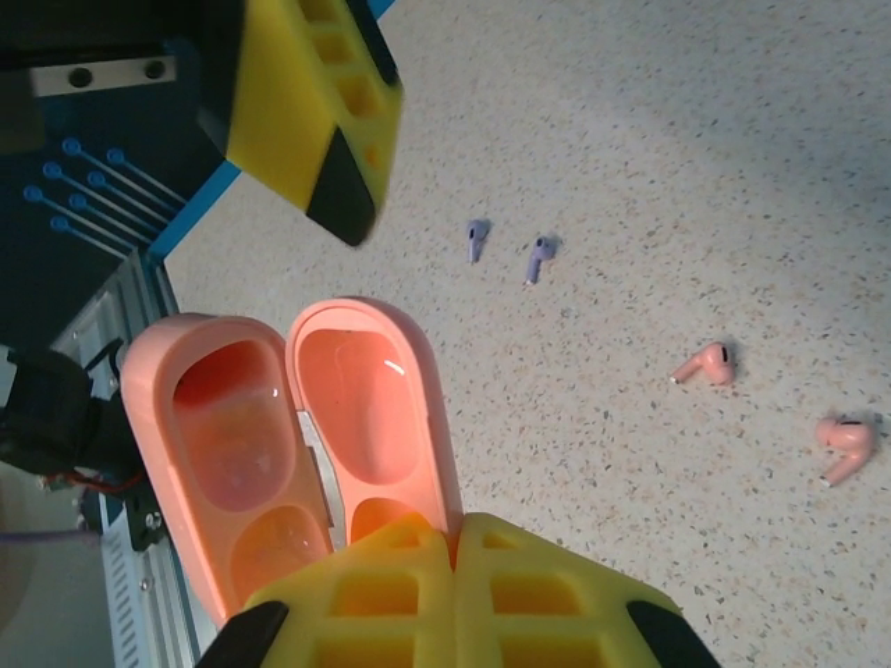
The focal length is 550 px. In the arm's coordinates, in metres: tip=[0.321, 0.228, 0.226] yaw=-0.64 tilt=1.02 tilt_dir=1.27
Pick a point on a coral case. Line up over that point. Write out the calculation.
Coral case: pixel (364, 404)
Where the gripper would land: (455, 541)
Offset right in the picture ≈ -0.006 m
Offset up in the picture ≈ 0.020 m
Picture right, in the arm's axes = (cos(yaw), sin(yaw)) = (cos(-0.64), sin(-0.64)) = (0.802, -0.597)
Picture up, in the arm's axes = (-sin(yaw), cos(yaw)) = (0.597, 0.802)
Move = offset right · picture right + offset up · picture up = -0.006 · (0.802, -0.597) + 0.020 · (0.597, 0.802) = (0.007, 0.020) m
Goal = tip + move = (0.321, 0.228) + (0.007, 0.020) = (0.328, 0.248) m
Length of the move = √(0.007² + 0.020²) = 0.021 m
Already lined up (within 0.02 m)? 0.021 ≥ 0.02, so no
